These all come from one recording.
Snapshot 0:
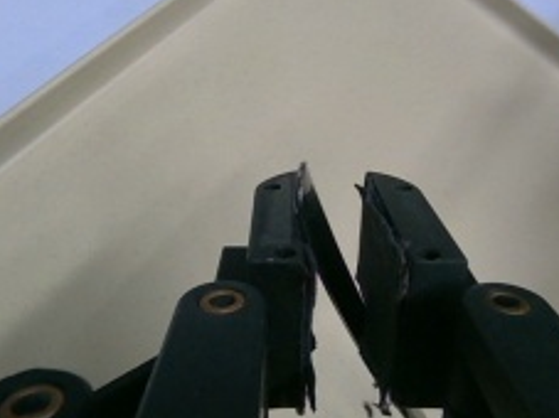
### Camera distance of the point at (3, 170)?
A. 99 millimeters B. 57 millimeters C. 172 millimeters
C

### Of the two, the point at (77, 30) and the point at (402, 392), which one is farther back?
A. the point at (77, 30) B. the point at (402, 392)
A

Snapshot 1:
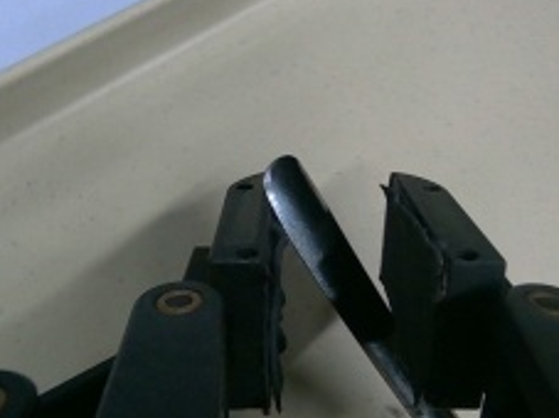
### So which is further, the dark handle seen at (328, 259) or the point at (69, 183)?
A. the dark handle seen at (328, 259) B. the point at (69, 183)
B

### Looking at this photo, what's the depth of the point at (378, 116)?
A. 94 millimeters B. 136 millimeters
B

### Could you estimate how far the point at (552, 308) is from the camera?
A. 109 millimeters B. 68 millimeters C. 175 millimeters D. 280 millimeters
B

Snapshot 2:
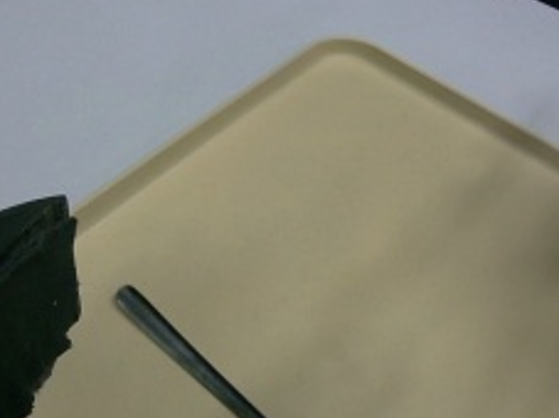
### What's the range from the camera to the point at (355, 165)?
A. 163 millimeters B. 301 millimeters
B

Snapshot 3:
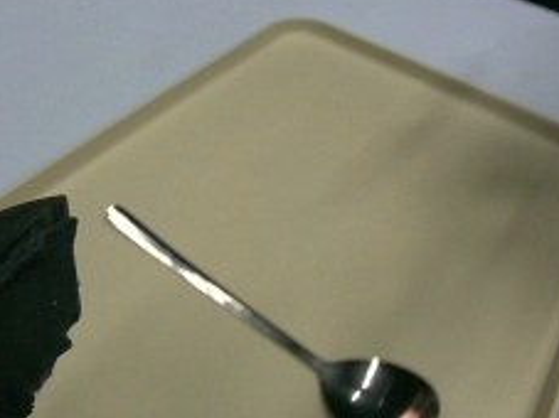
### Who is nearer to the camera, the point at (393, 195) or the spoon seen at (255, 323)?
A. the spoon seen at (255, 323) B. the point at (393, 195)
A

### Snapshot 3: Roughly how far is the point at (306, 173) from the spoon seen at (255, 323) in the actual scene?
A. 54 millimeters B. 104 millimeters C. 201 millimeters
B

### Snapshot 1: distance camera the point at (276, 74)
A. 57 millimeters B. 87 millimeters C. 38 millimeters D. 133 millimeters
D

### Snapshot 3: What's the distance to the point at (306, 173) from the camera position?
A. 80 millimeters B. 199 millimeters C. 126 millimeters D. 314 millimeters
D

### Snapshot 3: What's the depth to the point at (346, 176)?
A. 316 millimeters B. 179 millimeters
A

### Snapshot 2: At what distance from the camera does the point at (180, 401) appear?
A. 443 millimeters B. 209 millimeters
B

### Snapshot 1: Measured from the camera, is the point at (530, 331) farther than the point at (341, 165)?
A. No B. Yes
A

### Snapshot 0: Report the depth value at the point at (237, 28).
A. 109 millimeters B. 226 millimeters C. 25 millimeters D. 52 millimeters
B

